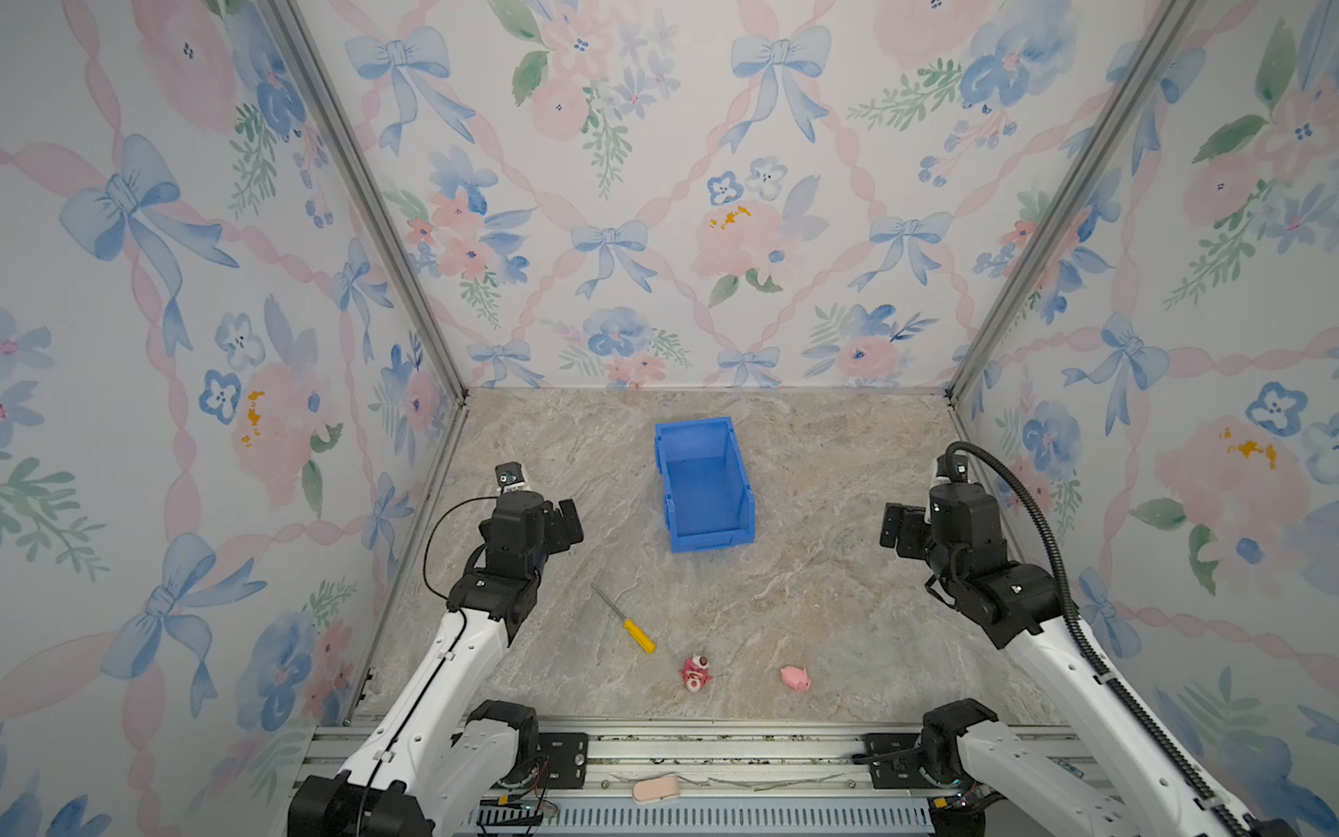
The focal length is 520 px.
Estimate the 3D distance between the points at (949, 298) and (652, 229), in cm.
61.8
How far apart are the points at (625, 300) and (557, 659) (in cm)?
69.1
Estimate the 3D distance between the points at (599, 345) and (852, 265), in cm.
55.3
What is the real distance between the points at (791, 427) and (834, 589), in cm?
38.1
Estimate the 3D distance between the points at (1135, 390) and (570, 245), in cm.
95.5
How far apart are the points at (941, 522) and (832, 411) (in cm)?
63.0
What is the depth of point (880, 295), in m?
1.061
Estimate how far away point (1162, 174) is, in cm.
74.0
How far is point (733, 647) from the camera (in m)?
0.863
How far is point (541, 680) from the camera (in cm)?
83.0
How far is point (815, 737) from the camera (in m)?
0.788
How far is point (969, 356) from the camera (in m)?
1.165
